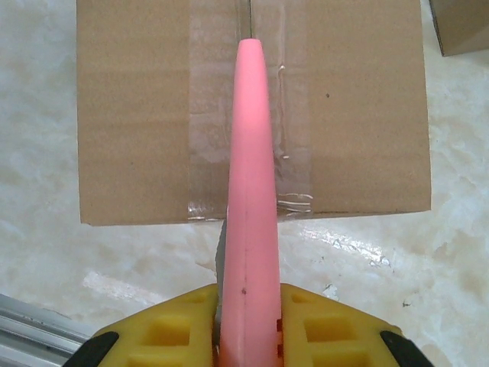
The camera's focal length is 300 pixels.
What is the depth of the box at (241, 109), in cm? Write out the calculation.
True size ~ 12.8 cm
Endpoints: (78, 113), (426, 105)
Size in pixels = sqrt((426 - 78)**2 + (113 - 105)**2) = 348 px
Depth = focal length * true size / size in pixels = 300 * 12.8 / 348 = 11.0 cm
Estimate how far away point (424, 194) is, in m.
0.110
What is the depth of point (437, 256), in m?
0.277
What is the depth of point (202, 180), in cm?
10.6
